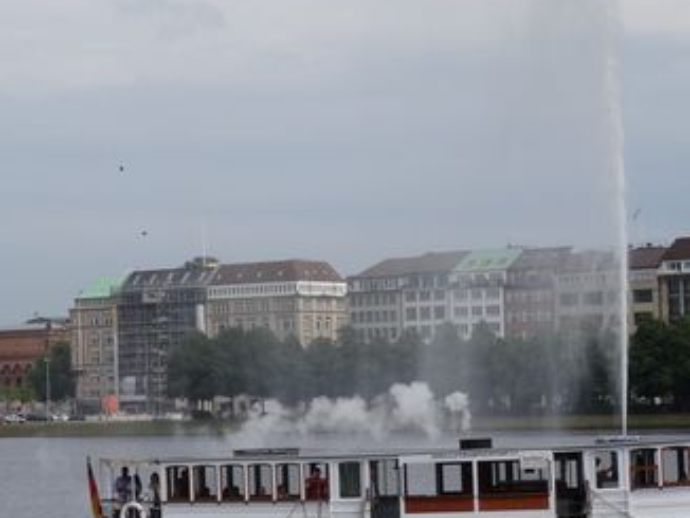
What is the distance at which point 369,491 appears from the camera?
2476 inches

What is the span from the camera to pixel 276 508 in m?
63.6

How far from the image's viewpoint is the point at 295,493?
210 ft

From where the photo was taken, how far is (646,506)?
202ft

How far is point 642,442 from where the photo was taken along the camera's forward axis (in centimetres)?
6151

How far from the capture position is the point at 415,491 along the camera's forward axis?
63.7 m

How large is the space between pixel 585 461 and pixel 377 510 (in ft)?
20.9

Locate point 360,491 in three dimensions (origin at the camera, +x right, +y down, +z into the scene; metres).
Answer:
(0.48, 7.03, 62.94)

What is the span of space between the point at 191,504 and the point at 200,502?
0.28 metres

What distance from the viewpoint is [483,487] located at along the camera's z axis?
204 ft

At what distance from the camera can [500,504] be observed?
61.8 metres

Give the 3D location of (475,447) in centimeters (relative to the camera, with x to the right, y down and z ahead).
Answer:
(394, 571, 6329)

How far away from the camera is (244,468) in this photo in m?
64.4

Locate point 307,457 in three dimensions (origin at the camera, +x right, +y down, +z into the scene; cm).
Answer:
(-111, 600, 6278)
